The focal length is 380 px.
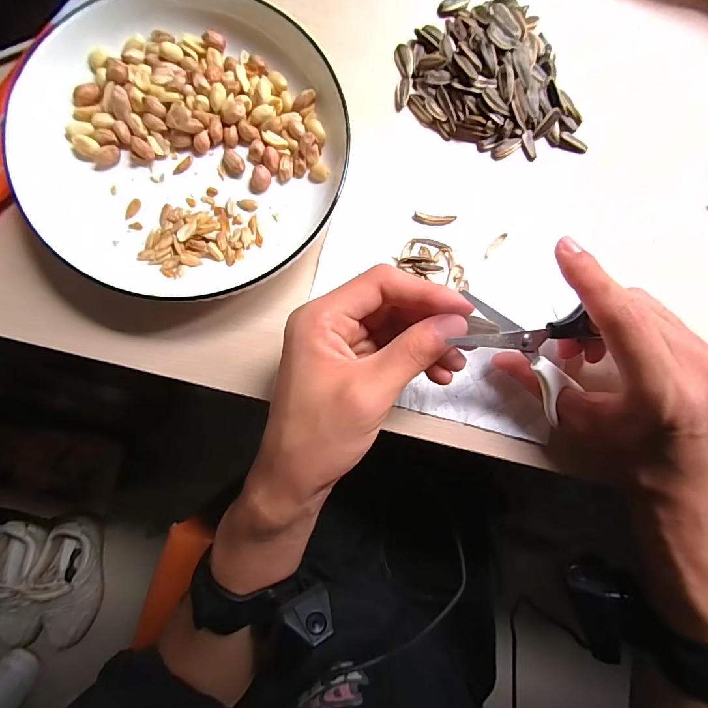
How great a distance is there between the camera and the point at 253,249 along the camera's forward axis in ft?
0.75

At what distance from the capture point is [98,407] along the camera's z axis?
78.8 cm

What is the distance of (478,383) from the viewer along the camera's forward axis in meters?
0.24

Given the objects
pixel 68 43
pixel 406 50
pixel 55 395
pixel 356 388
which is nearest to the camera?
pixel 356 388

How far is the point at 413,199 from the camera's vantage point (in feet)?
0.82

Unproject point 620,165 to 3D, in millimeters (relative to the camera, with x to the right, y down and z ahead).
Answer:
(185, -131, 261)

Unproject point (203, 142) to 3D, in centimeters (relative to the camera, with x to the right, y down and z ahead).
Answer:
(-9.0, -12.7, 22.6)

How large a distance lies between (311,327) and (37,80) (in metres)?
0.21

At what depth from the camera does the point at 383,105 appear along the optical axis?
0.825 feet

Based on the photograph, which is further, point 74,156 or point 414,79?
point 414,79

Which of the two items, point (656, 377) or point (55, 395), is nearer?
point (656, 377)

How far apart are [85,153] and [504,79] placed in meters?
0.26

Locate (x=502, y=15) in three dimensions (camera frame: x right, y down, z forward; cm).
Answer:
(9.4, -21.3, 23.7)

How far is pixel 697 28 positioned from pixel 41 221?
17.57 inches

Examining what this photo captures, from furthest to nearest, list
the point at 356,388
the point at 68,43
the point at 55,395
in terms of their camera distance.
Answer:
the point at 55,395
the point at 68,43
the point at 356,388

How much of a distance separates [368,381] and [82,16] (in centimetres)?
26.5

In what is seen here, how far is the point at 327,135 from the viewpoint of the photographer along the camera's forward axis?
0.23m

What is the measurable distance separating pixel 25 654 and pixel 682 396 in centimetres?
126.2

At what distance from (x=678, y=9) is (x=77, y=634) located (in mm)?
1339

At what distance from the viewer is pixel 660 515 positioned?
0.21m

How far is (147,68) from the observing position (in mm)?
230

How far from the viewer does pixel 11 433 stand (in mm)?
783

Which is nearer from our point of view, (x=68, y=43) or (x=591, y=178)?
(x=68, y=43)
